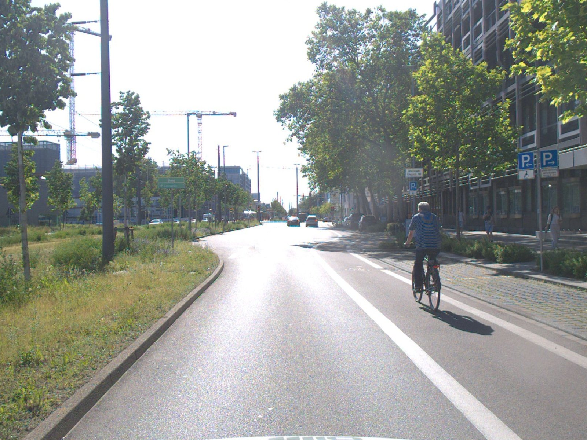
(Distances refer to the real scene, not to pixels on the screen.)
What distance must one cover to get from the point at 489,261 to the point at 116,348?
1455 centimetres

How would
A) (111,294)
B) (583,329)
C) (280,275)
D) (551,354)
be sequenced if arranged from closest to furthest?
(551,354) < (583,329) < (111,294) < (280,275)

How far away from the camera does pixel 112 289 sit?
426 inches

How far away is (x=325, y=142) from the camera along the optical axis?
158ft

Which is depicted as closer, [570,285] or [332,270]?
[570,285]

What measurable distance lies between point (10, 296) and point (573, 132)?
84.5 feet

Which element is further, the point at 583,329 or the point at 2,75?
the point at 2,75

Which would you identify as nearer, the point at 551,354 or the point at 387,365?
the point at 387,365

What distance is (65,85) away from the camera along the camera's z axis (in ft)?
34.0

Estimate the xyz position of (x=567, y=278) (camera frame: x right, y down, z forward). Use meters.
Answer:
(6.07, 1.24, 13.25)

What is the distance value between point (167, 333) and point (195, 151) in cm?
3963

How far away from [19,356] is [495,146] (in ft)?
65.4

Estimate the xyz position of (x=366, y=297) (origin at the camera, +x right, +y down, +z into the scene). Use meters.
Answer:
(1.43, 1.46, 11.69)

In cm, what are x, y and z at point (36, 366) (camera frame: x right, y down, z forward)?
(-255, 139, 585)

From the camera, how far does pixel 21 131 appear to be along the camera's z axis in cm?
1026

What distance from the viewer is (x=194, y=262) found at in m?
18.3

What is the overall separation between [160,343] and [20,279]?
14.4 ft

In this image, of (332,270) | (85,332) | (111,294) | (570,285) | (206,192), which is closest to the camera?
(85,332)

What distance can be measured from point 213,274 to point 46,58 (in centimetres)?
629

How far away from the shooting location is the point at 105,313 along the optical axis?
8222 mm

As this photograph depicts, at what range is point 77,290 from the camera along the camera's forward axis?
10.7m

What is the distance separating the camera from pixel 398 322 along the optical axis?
8.76 m

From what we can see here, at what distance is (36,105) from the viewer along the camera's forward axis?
1009cm
